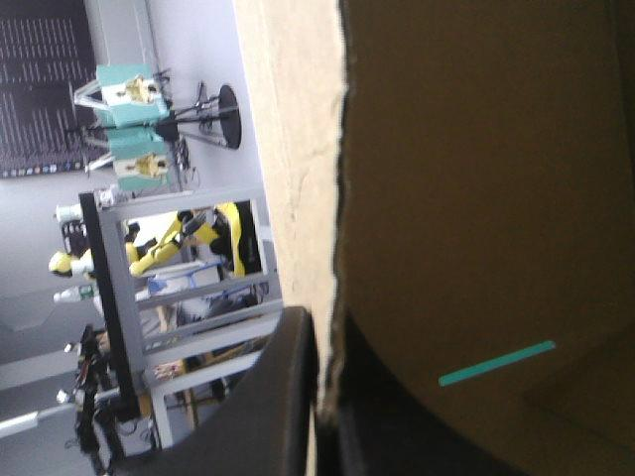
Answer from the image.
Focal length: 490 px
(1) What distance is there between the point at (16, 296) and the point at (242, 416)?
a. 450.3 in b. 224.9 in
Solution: b.
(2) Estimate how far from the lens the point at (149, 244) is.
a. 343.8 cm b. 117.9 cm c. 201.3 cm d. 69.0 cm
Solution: a.
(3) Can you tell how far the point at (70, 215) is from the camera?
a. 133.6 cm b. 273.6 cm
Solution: b.
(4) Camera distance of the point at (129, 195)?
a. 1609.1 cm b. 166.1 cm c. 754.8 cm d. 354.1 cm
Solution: d.
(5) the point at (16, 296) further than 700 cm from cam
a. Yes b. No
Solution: b.
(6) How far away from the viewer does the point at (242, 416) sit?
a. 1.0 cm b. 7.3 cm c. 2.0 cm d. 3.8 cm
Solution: b.
